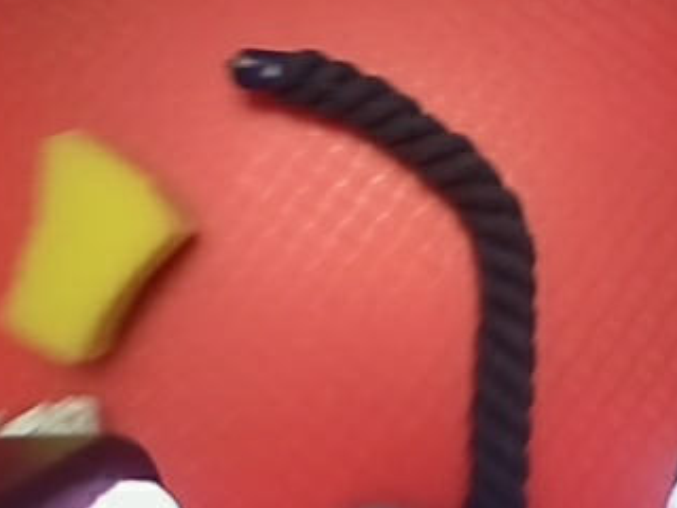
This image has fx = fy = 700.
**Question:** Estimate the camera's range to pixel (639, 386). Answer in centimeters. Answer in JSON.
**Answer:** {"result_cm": 21.3}

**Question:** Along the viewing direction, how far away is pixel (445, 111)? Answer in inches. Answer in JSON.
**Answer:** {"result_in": 8.8}

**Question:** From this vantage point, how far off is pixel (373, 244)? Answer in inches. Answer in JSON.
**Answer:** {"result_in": 8.8}

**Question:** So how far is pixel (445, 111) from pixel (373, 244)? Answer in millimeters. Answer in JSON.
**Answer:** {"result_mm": 49}

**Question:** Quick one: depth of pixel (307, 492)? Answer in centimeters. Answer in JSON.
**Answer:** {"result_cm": 21.6}

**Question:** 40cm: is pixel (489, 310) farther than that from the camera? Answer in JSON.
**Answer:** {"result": false}

